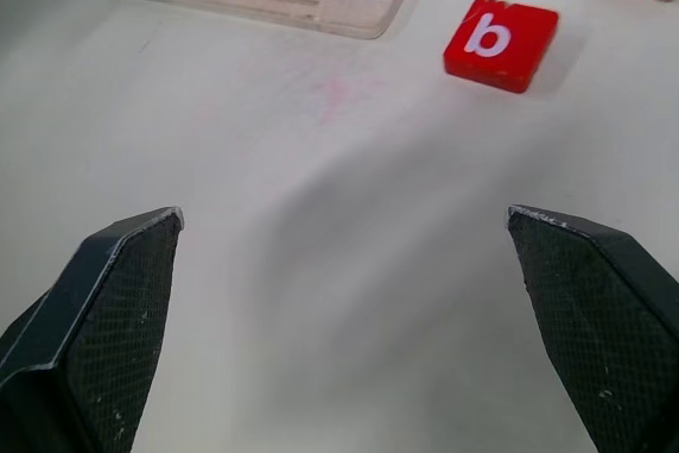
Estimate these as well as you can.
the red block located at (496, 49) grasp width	3 centimetres
